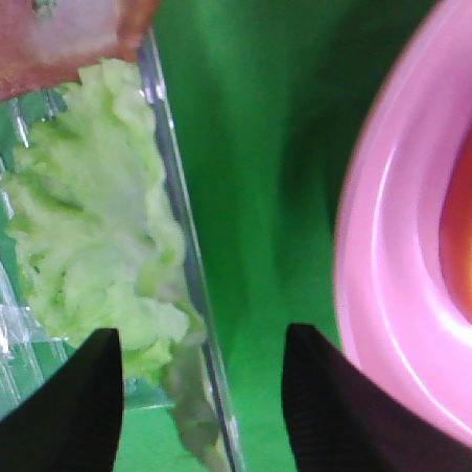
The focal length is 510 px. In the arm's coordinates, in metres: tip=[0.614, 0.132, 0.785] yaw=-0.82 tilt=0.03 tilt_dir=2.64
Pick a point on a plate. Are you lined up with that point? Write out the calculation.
Plate: at (463, 380)
Where the gripper would land: (201, 265)
Error right in the picture ≈ 0.086 m
Error up in the picture ≈ -0.032 m
Picture right, in the arm's axes = (cos(yaw), sin(yaw)) = (cos(-0.82), sin(-0.82)) = (0.682, -0.731)
Picture up, in the arm's axes = (-sin(yaw), cos(yaw)) = (0.731, 0.682)
Move = error right × picture right + error up × picture up = 0.086 × (0.682, -0.731) + (-0.032) × (0.731, 0.682) = (0.035, -0.085) m
New position = tip + move = (0.614, 0.132) + (0.035, -0.085) = (0.649, 0.047) m
Distance to move = √(0.035² + (-0.085)²) = 0.092 m
Lined up (within 0.02 m)? 0.092 ≥ 0.02, so no
